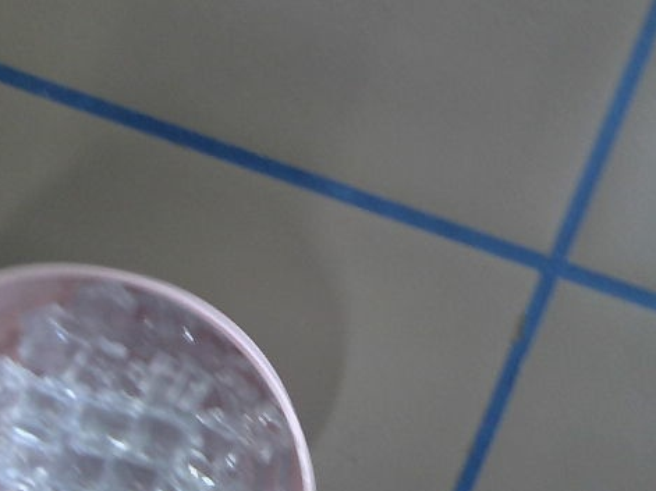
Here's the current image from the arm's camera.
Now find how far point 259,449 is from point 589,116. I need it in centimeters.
That's roughly 24.3 cm.
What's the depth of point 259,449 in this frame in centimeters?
31.1 cm from the camera.
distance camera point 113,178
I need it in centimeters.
Depth: 35.3 cm.
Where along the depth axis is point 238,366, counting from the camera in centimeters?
I'd estimate 31.6 cm.
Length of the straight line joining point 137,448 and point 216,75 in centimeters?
Roughly 19.2 cm in a straight line.
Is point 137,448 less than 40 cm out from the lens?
yes
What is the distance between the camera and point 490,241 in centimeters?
Approximately 34.9 cm.
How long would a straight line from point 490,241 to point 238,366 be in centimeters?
Around 14.9 cm.
